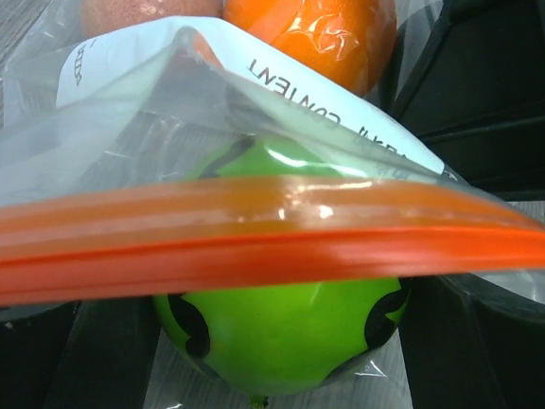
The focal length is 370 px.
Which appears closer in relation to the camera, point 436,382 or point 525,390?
point 525,390

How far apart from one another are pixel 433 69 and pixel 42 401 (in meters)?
0.129

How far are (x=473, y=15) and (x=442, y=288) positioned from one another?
0.246 ft

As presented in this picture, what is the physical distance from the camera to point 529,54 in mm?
95

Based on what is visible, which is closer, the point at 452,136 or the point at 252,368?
the point at 252,368

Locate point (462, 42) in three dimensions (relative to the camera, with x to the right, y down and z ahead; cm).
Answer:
(5.5, -4.7, 10.5)

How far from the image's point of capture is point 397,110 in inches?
5.12

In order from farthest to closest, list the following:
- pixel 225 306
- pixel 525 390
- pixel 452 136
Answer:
pixel 452 136
pixel 225 306
pixel 525 390

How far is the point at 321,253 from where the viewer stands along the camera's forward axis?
0.197 feet

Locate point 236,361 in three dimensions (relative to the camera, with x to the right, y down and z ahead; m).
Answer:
(-0.009, 0.037, 0.089)

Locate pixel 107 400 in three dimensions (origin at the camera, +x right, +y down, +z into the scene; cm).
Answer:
(-3.7, 4.4, 8.5)

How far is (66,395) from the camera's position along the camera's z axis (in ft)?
0.234

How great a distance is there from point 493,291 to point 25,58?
220mm

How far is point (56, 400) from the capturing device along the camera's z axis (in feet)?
0.229

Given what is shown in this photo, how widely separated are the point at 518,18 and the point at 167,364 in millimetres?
161

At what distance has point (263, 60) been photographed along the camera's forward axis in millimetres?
100

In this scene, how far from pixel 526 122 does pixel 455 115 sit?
0.066 feet

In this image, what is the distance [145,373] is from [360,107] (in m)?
0.096

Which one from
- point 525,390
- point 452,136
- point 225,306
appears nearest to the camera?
point 525,390

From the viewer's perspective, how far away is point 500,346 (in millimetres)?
61

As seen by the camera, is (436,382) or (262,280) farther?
(436,382)

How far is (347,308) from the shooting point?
0.088 meters

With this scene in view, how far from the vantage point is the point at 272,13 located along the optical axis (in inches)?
5.75
